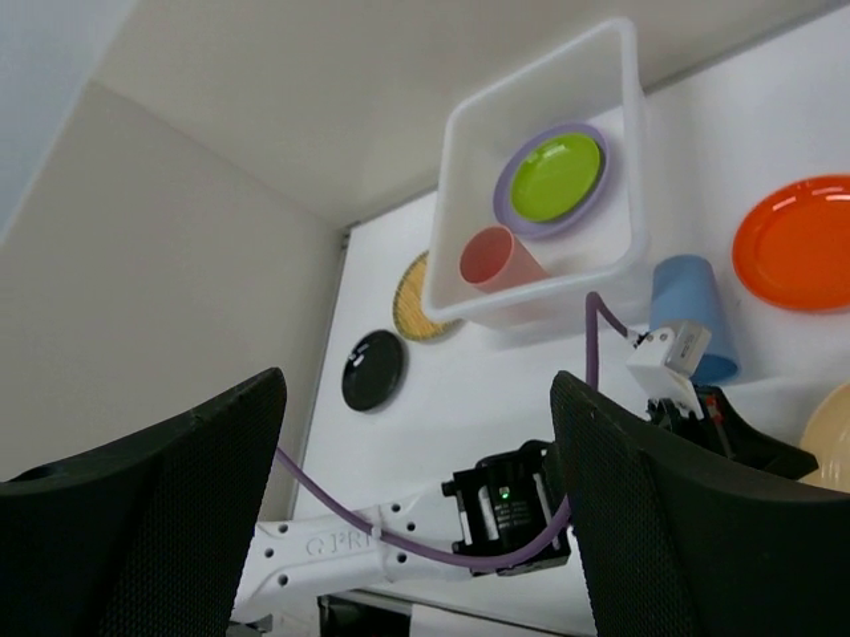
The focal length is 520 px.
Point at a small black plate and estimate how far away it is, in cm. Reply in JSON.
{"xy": [373, 372], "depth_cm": 91.7}
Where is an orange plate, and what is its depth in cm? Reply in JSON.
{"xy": [792, 239], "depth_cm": 53.9}
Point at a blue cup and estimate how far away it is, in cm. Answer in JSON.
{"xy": [685, 295], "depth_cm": 53.7}
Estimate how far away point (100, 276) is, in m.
0.832
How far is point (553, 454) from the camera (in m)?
0.392
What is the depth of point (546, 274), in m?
0.699
